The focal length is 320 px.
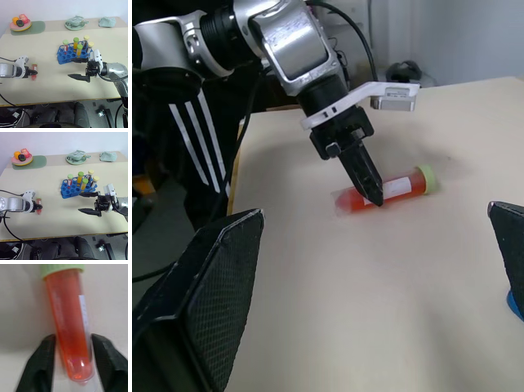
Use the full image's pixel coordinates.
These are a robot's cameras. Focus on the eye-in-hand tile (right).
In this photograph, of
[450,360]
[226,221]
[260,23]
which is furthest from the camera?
[260,23]

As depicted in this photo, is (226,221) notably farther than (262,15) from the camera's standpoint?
No

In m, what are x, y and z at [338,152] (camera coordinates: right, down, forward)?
(0.011, -0.041, 0.310)

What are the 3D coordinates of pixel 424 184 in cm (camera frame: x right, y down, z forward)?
(10.3, -1.3, 33.8)

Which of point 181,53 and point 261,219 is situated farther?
point 181,53

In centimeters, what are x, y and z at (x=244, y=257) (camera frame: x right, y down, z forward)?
(-2.1, 1.6, 8.3)

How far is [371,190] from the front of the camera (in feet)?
1.048

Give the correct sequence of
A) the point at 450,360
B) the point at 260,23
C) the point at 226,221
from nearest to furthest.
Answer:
the point at 226,221 < the point at 450,360 < the point at 260,23

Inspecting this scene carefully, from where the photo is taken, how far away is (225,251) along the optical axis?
0.073 metres

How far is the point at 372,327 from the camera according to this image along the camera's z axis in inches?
8.93

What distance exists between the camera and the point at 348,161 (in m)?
0.313

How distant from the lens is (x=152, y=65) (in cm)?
33.1

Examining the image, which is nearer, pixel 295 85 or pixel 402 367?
pixel 402 367

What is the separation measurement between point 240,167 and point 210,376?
42.4 centimetres

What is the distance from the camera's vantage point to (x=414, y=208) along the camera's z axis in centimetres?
33.5

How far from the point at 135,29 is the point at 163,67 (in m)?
0.041

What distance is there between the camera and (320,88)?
29.7 cm

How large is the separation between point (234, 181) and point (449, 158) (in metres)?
0.284

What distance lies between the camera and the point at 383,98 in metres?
0.306

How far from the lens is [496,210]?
0.096 m

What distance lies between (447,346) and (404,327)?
0.102ft

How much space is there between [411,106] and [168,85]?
0.251m
